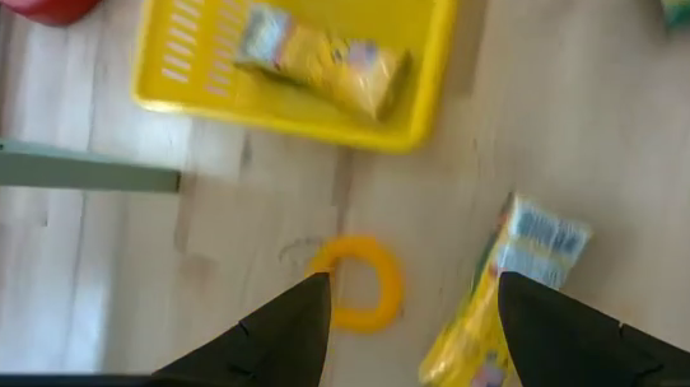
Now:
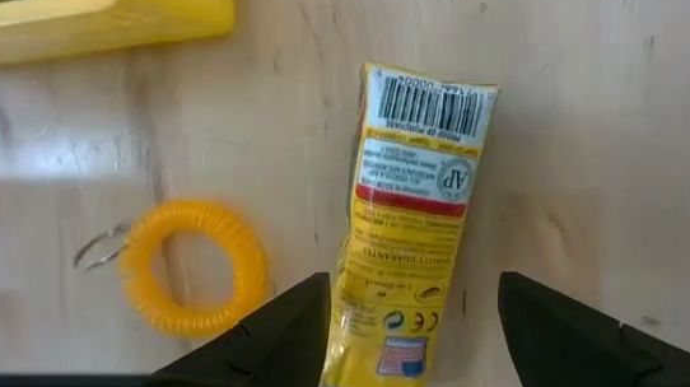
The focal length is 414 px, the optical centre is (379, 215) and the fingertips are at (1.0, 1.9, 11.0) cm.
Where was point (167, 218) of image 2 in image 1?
[347, 245]
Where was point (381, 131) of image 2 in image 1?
[515, 240]
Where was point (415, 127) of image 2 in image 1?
[537, 243]
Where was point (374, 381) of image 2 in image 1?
out of view
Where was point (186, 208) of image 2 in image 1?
[359, 242]
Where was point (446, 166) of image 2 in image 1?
[550, 268]
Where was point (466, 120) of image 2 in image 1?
[569, 245]
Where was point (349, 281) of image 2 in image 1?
[471, 325]
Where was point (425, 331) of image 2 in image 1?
[507, 366]
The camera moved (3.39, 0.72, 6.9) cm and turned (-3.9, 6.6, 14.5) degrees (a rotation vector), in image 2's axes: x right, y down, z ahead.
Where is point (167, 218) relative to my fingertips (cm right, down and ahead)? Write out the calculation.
Same point in image 1: (347, 245)
Lens distortion: small
Corrected for the turn = (347, 245) rotated by (3.9, -6.6, -14.5) degrees = (304, 230)
Shift in x = 304 − 167 = 137 px
Pixels from centre = 304 − 379 = -75 px
Depth = (focal length × move right − pixels from centre × move ahead) ÷ shift = (414 × 3.39 − (-75) × 6.9) ÷ 137 = (1403.46 − (-517.5)) ÷ 137 = 1920.96 ÷ 137 = 14.0 cm
Right of the camera = (x − centre x) × depth ÷ focal length = (167 − 379) × 14.0 ÷ 414 = -7.2 cm
Down from the camera = (y − centre y) × depth ÷ focal length = (218 − 215) × 14.0 ÷ 414 = 0.1 cm
Offset = (right, down, depth) − fingertips = (-7.2, 0.1, 14.0) − (1.0, 1.9, 11.0) = (-8.2, -1.8, 3.0) cm
Would the fingertips close on that exact spot? no
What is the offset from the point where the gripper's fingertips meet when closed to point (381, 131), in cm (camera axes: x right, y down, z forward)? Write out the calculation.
Same point in image 1: (515, 240)
Lens distortion: small
Corrected for the turn = (515, 240) rotated by (3.9, -6.6, -14.5) degrees = (463, 184)
Shift in x = 463 − 381 = 82 px
Pixels from centre = 463 − 379 = 84 px
Depth = (focal length × move right − pixels from centre × move ahead) ÷ shift = (414 × 3.39 − 84 × 6.9) ÷ 82 = (1403.46 − 579.6) ÷ 82 = 823.86 ÷ 82 = 10.0 cm
Right of the camera = (x − centre x) × depth ÷ focal length = (381 − 379) × 10.0 ÷ 414 = 0.0 cm
Down from the camera = (y − centre y) × depth ÷ focal length = (131 − 215) × 10.0 ÷ 414 = -2.0 cm
Offset = (right, down, depth) − fingertips = (0.0, -2.0, 10.0) − (1.0, 1.9, 11.0) = (-1.0, -3.9, -1.0) cm
Would the fingertips close on that exact spot? no
